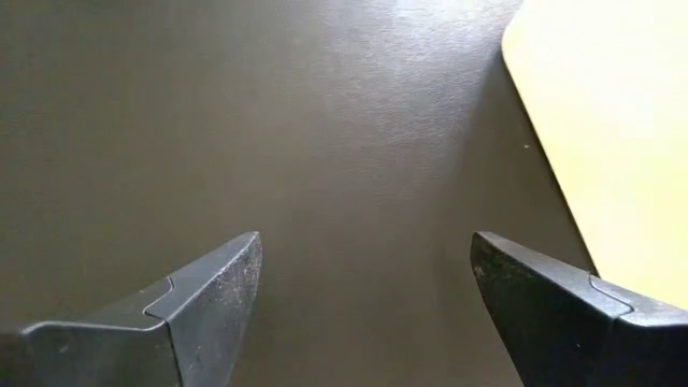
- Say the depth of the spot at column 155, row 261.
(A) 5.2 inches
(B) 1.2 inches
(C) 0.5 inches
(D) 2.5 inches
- (A)
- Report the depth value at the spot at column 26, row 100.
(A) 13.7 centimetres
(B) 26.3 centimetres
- (A)
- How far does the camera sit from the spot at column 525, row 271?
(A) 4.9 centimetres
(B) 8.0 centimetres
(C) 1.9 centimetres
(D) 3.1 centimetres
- (B)
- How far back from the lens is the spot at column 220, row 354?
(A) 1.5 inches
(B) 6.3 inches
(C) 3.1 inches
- (C)
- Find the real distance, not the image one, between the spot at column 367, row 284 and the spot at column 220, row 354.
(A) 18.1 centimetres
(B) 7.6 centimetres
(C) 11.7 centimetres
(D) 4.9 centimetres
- (B)
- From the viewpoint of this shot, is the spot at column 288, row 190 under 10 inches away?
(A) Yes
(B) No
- (A)
